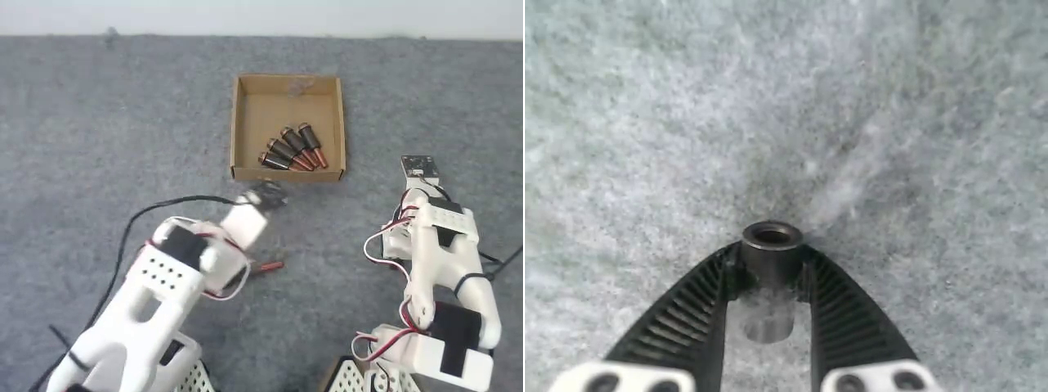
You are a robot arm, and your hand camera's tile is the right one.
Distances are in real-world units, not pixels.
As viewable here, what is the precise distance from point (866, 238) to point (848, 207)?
1.2 cm

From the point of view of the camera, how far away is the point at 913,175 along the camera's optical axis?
11.0 cm

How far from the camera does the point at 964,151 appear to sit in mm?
107

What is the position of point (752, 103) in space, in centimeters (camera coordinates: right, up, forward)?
(-1.2, 2.6, 10.4)

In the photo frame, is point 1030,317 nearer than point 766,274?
No

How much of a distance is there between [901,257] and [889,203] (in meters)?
0.019

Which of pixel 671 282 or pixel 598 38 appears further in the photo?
pixel 671 282

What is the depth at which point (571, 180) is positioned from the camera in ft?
0.372

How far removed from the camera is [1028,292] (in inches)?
4.92

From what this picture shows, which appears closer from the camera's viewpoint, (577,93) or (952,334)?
(577,93)

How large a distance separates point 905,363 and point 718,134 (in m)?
0.076

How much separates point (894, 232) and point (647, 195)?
79 mm

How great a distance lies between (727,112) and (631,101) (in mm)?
27

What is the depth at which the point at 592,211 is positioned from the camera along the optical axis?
0.117m

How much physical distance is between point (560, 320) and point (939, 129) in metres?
0.142

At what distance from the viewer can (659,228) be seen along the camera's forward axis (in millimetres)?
119

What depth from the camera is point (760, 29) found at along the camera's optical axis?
0.097 meters

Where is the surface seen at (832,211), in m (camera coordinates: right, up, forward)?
(0.012, -0.005, 0.115)

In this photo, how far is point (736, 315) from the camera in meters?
0.121

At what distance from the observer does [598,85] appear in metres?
0.103

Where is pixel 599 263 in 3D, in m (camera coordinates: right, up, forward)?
(-0.065, -0.022, 0.124)
